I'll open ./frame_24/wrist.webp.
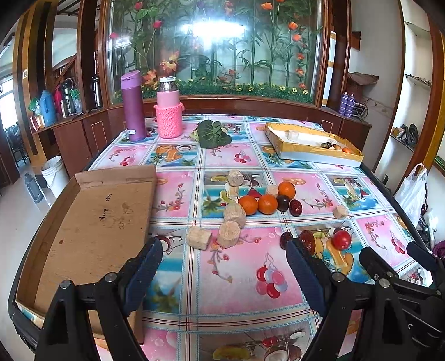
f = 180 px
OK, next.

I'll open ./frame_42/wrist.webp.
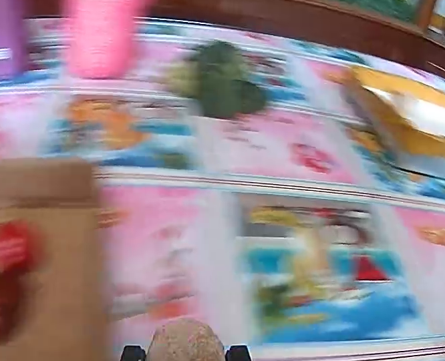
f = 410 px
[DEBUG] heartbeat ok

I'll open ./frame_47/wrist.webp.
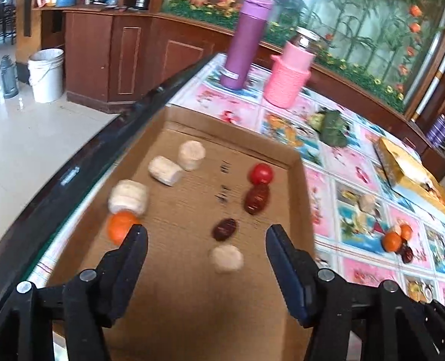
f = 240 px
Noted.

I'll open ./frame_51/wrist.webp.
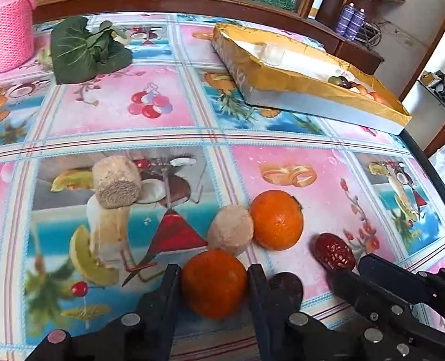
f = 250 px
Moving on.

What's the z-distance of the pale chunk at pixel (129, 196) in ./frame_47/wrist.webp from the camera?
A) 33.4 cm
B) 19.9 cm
B
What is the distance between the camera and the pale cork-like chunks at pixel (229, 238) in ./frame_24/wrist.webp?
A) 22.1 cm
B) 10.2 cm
A
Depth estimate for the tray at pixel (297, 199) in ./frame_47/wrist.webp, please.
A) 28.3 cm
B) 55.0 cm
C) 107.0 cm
A
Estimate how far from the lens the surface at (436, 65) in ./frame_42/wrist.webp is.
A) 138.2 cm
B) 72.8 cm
A
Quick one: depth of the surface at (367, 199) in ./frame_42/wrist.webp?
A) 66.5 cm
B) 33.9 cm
B
